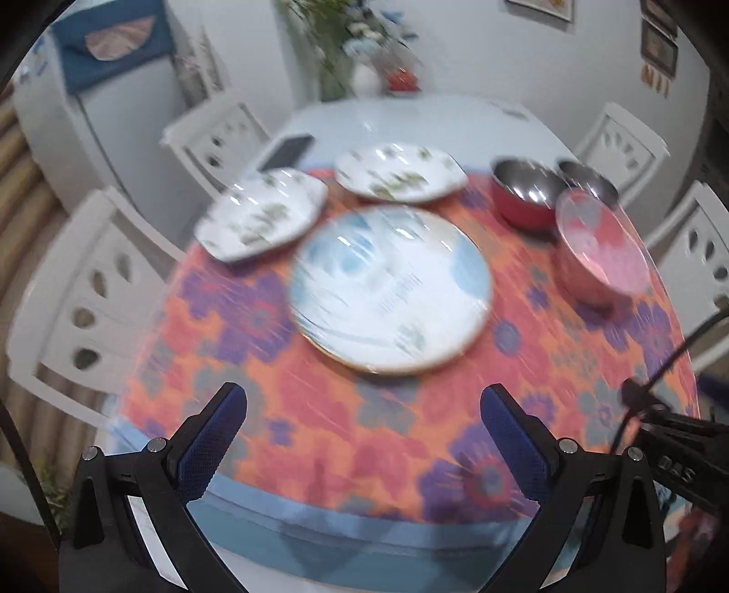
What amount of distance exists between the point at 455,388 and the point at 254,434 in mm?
180

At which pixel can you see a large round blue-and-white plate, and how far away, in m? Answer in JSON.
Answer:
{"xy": [391, 287], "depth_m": 0.282}

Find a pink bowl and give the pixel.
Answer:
(601, 248)

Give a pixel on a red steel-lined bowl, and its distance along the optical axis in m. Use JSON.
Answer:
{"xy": [526, 191], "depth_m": 0.327}

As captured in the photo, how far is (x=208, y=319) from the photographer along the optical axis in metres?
0.29

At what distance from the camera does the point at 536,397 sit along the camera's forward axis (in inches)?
8.07

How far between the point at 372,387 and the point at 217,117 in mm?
711

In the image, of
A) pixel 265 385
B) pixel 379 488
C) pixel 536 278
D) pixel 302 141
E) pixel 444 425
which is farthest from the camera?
pixel 302 141

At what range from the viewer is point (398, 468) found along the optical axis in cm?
19.0

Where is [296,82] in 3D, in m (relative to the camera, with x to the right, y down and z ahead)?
(-0.212, -0.721, 0.680)

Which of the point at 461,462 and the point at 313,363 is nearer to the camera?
the point at 461,462

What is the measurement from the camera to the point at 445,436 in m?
0.20

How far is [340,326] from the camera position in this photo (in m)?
0.26

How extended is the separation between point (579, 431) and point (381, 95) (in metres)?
1.00

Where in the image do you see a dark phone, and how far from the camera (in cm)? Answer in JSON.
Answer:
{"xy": [289, 150], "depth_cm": 52.0}

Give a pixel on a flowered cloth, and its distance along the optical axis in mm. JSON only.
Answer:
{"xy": [319, 410], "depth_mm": 224}

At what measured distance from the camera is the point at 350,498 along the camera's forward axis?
0.18 m

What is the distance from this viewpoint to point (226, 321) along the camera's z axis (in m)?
0.29

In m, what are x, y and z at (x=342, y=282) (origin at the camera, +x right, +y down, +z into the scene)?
(-0.020, -0.023, 0.290)

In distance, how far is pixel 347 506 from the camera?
0.575ft

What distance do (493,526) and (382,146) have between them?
20.80 inches

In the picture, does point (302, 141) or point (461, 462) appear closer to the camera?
point (461, 462)
